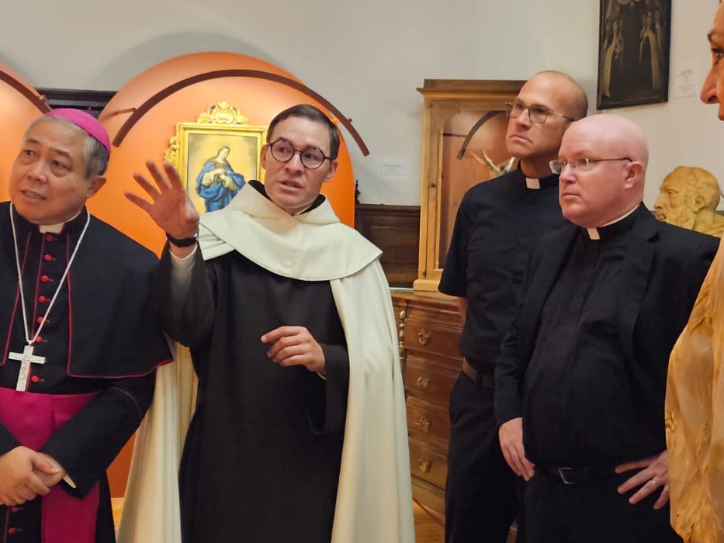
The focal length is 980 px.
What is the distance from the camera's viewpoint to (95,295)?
2.61m

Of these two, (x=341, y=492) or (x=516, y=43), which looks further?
(x=516, y=43)

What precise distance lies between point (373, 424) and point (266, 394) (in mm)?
327

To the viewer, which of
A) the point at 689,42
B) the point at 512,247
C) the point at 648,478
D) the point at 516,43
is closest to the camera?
the point at 648,478

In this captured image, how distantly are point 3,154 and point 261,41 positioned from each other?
1.89 meters

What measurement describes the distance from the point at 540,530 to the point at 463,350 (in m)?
0.88

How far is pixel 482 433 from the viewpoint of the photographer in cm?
303

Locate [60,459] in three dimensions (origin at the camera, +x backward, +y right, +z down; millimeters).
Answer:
(-2404, -730, 456)

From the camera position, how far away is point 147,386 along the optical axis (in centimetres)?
263

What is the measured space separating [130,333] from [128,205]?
3024 mm

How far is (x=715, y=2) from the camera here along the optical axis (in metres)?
5.03

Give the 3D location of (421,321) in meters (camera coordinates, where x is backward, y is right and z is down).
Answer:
(-5.02, 0.31, 0.26)

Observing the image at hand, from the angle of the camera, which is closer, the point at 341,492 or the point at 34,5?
the point at 341,492

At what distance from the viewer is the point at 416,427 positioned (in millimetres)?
5145

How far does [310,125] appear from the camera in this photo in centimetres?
282

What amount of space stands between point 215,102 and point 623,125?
3.52 m

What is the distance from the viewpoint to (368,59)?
6.68 meters

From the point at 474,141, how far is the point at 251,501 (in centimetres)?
359

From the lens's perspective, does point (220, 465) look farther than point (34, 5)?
No

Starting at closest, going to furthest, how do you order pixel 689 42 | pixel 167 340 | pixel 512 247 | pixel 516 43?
pixel 167 340 < pixel 512 247 < pixel 689 42 < pixel 516 43

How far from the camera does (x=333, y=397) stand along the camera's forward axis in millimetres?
2725

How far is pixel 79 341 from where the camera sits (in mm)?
2538

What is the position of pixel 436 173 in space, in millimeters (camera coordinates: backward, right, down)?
(-5868, 447, -587)
